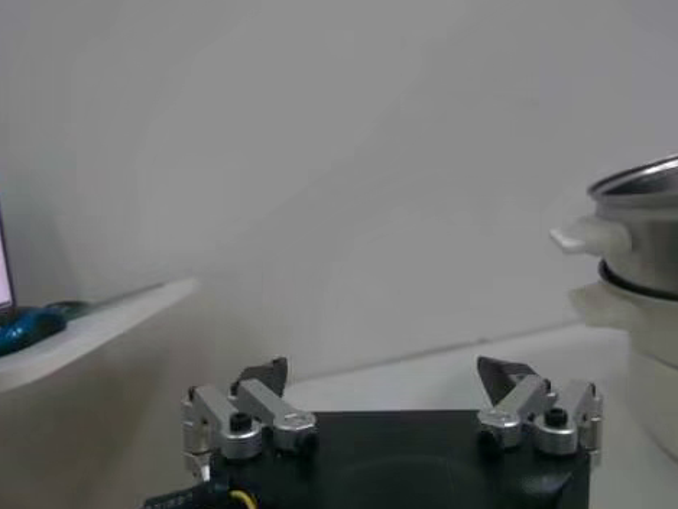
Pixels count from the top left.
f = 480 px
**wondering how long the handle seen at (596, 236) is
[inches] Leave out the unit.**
2.6

